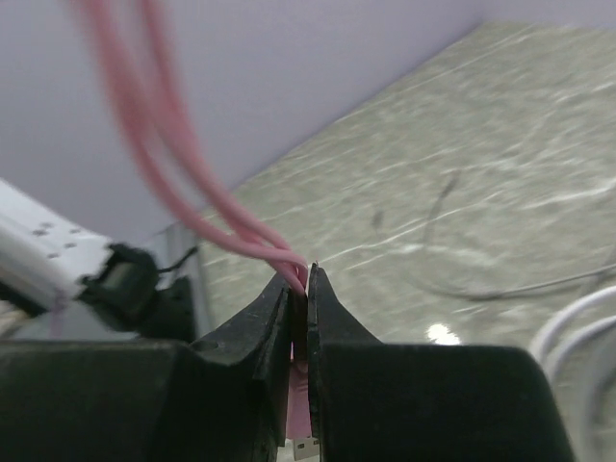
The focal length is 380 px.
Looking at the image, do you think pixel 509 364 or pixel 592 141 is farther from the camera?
pixel 592 141

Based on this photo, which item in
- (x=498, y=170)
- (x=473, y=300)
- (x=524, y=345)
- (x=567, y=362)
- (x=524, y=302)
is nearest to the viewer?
(x=567, y=362)

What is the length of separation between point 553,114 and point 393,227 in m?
0.255

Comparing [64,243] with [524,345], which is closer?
[524,345]

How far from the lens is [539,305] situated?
1.072ft

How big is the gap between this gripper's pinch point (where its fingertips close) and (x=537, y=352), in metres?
0.215

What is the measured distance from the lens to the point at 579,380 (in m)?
0.275

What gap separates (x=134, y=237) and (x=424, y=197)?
0.567 m

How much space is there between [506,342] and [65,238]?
0.449 metres

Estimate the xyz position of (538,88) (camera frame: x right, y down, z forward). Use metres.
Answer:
(0.317, -0.200, 0.531)

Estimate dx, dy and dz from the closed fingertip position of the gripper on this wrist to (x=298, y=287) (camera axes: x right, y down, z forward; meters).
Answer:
(0.000, 0.001, -0.026)

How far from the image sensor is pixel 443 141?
0.550 meters

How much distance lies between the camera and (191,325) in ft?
1.676

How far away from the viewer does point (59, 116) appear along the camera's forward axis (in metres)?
0.604

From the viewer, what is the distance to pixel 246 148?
2.412 feet

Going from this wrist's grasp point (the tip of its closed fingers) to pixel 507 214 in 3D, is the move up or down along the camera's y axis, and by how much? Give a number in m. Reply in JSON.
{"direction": "up", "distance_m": 0.034}

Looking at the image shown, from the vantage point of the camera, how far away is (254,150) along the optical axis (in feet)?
2.434

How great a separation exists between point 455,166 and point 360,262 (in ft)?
0.607

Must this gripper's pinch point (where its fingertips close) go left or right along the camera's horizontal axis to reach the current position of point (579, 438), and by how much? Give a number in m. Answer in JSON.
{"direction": "right", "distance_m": 0.176}

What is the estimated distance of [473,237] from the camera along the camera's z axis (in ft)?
1.342

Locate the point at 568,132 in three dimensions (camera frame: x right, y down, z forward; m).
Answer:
(0.304, -0.116, 0.449)

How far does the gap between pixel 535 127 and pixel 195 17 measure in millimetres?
532

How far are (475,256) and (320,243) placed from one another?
7.99 inches

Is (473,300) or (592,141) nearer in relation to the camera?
(473,300)

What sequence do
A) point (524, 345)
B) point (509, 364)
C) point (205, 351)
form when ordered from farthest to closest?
point (524, 345)
point (205, 351)
point (509, 364)

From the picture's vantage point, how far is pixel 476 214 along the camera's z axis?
1.402ft

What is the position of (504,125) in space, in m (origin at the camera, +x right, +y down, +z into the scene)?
(0.258, -0.140, 0.511)
